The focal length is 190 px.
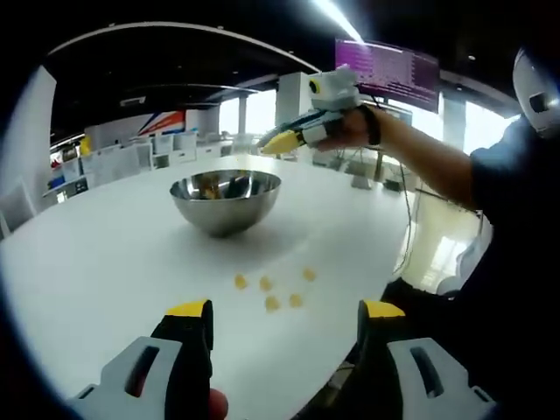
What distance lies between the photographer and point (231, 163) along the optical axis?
3.304 feet

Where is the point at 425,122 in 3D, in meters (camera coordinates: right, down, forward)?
(2.940, -1.898, 2.707)

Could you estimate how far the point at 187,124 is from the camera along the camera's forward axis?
5952 millimetres

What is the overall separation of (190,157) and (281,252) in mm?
2422

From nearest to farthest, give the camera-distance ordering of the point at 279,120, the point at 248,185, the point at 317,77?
1. the point at 317,77
2. the point at 248,185
3. the point at 279,120

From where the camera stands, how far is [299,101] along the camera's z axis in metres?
3.803

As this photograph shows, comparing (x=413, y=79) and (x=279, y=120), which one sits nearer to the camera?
(x=413, y=79)

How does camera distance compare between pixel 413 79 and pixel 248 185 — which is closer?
pixel 248 185

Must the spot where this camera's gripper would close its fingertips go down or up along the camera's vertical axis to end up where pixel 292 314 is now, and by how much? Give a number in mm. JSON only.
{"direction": "down", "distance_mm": 57}

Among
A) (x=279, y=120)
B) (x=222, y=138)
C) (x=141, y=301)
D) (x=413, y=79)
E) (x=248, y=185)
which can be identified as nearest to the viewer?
(x=141, y=301)

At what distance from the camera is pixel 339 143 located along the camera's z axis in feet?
0.942

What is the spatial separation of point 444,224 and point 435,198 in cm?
173.8

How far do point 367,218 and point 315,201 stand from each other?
0.144 meters

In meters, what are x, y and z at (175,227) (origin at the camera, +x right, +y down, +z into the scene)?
(-0.220, 0.029, 0.323)

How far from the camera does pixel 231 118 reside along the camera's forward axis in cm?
577.7

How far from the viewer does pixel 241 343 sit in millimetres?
140

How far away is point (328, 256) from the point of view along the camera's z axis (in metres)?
0.273

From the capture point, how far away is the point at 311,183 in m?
0.657

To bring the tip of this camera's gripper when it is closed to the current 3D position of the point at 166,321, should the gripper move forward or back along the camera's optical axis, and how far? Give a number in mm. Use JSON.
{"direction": "back", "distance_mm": 57}

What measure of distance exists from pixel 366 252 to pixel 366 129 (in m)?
0.206

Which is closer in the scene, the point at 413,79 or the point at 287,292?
the point at 287,292

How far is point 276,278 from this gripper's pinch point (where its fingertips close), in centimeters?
10.9

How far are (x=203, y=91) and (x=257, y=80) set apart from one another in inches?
79.09

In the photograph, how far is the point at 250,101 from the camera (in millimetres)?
5305

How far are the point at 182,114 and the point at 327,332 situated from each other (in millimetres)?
7921

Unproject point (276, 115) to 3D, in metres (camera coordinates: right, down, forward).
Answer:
(-0.249, -2.528, 4.342)

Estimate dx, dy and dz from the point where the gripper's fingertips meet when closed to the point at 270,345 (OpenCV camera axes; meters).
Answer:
(-0.011, 0.073, 0.017)
